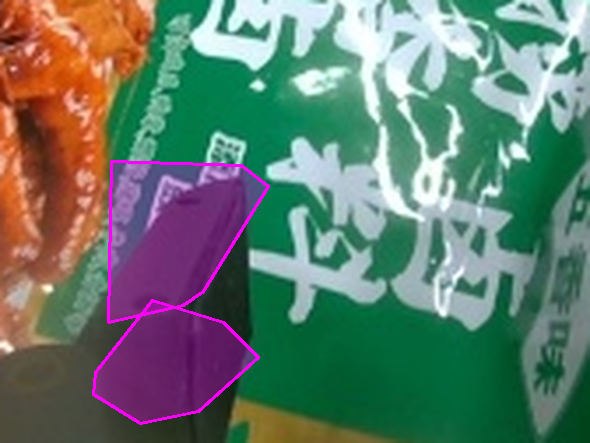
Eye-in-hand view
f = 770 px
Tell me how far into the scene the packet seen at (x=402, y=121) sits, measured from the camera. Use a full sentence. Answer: The range from the camera to the packet seen at (x=402, y=121) is 12.6 cm.
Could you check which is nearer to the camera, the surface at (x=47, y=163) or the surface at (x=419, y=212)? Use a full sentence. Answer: Between the surface at (x=419, y=212) and the surface at (x=47, y=163), the nearer to the camera turns out to be the surface at (x=419, y=212).
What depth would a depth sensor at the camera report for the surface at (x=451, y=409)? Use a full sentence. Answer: From the viewpoint of this photo, the surface at (x=451, y=409) is 11.7 cm away.
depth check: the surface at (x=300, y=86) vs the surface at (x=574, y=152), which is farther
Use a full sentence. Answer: From the camera's viewpoint, the farther of the surface at (x=300, y=86) and the surface at (x=574, y=152) is the surface at (x=300, y=86).
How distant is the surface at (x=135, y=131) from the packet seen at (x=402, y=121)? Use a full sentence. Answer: The segment joining the packet seen at (x=402, y=121) and the surface at (x=135, y=131) has a length of 5.0 cm.
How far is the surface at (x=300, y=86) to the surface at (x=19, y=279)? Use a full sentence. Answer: The vector from the surface at (x=300, y=86) to the surface at (x=19, y=279) has a length of 6.2 cm.
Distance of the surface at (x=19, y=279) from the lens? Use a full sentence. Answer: Relative to the camera, the surface at (x=19, y=279) sits at a depth of 14.3 cm.
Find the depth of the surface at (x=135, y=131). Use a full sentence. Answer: From the lens, the surface at (x=135, y=131) is about 14.2 cm away.
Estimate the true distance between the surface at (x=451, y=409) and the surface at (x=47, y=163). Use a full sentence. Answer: A straight line from the surface at (x=451, y=409) to the surface at (x=47, y=163) would be 8.6 cm long.
